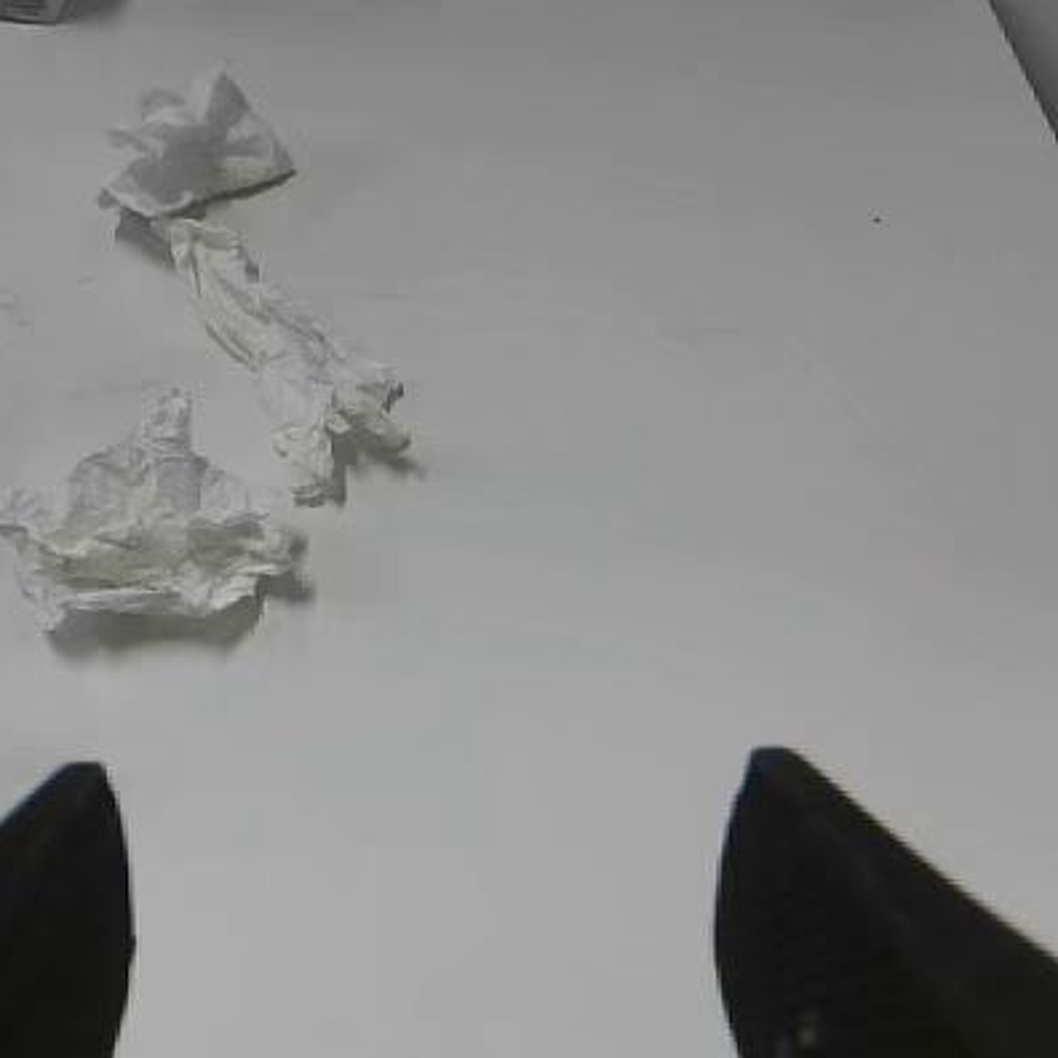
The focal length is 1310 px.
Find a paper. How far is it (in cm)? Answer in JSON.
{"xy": [158, 535], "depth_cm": 38.5}
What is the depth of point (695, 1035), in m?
0.308
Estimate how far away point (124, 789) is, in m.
0.339
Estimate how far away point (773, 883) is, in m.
0.106
